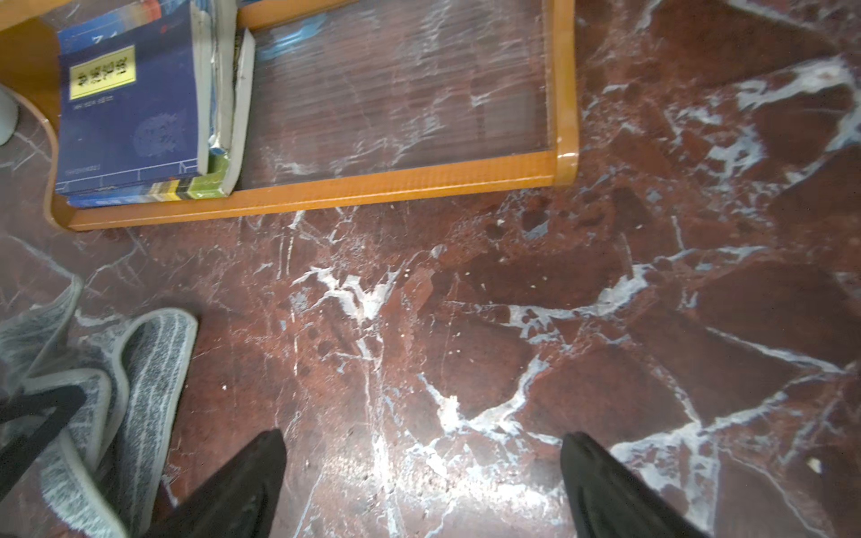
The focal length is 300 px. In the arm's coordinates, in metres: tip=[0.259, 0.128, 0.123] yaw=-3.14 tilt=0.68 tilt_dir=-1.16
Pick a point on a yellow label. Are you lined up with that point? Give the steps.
Yellow label: at (109, 71)
Spot straight below the gripper: (475, 377)
Error right in the picture: about -0.330 m
Error up in the picture: about 0.249 m
Picture right, in the arm's axes = (cos(yaw), sin(yaw)) = (cos(-3.14), sin(-3.14)) = (-1.000, -0.002)
Picture up, in the arm's axes = (-sin(yaw), cos(yaw)) = (0.002, -1.000)
Move = error right * picture right + error up * picture up = -0.330 * (-1.000, -0.002) + 0.249 * (0.002, -1.000) = (0.330, -0.248) m
New position = tip + move = (0.259, 0.128) + (0.330, -0.248) = (0.589, -0.120) m
Length of the move = sqrt(0.330^2 + (-0.248)^2) = 0.413 m
Lined up (within 0.02 m)? 0.413 >= 0.02, so no
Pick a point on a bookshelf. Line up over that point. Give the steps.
Bookshelf: at (480, 154)
Spot straight below the gripper: (475, 377)
Error right in the picture: about 0.007 m
Error up in the picture: about 0.148 m
Picture right, in the arm's axes = (cos(yaw), sin(yaw)) = (cos(-3.14), sin(-3.14)) = (-1.000, -0.002)
Picture up, in the arm's axes = (-sin(yaw), cos(yaw)) = (0.002, -1.000)
Move = error right * picture right + error up * picture up = 0.007 * (-1.000, -0.002) + 0.148 * (0.002, -1.000) = (-0.007, -0.148) m
New position = tip + move = (0.259, 0.128) + (-0.007, -0.148) = (0.252, -0.020) m
Length of the move = sqrt((-0.007)^2 + (-0.148)^2) = 0.148 m
Already lined up (within 0.02 m)? 0.148 >= 0.02, so no
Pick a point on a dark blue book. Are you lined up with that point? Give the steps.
Dark blue book: at (132, 126)
Spot straight below the gripper: (475, 377)
Error right in the picture: about -0.296 m
Error up in the picture: about 0.194 m
Picture right, in the arm's axes = (cos(yaw), sin(yaw)) = (cos(-3.14), sin(-3.14)) = (-1.000, -0.002)
Picture up, in the arm's axes = (-sin(yaw), cos(yaw)) = (0.002, -1.000)
Move = error right * picture right + error up * picture up = -0.296 * (-1.000, -0.002) + 0.194 * (0.002, -1.000) = (0.296, -0.193) m
New position = tip + move = (0.259, 0.128) + (0.296, -0.193) = (0.555, -0.065) m
Length of the move = sqrt(0.296^2 + (-0.193)^2) = 0.353 m
Lined up (within 0.02 m)? 0.353 >= 0.02, so no
